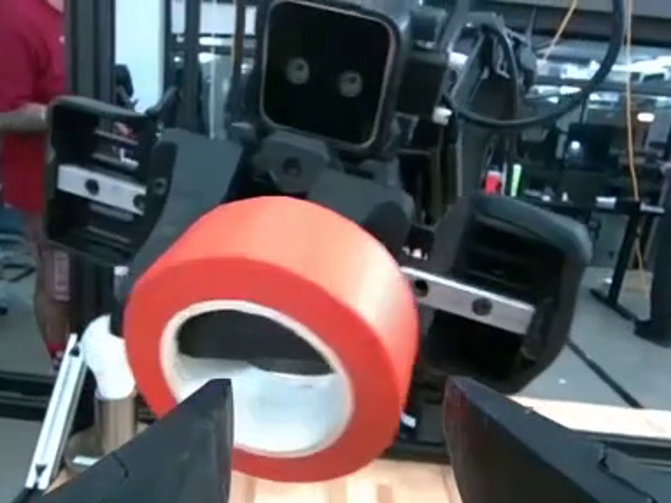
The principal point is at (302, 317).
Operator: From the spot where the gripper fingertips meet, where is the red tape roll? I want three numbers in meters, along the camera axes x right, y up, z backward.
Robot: (-0.015, 0.029, 0.004)
